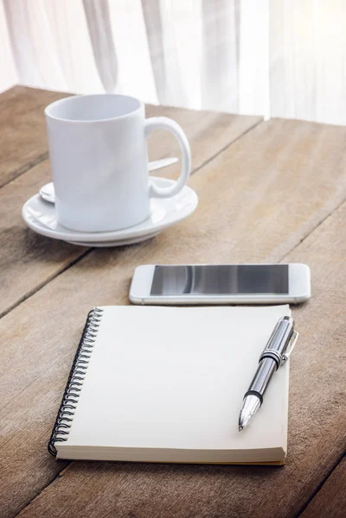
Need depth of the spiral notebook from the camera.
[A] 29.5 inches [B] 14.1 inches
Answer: [A] 29.5 inches
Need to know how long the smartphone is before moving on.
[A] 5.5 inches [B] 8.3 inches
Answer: [A] 5.5 inches
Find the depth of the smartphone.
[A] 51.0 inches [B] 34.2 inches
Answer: [B] 34.2 inches
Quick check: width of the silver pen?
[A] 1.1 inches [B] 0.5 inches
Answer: [B] 0.5 inches
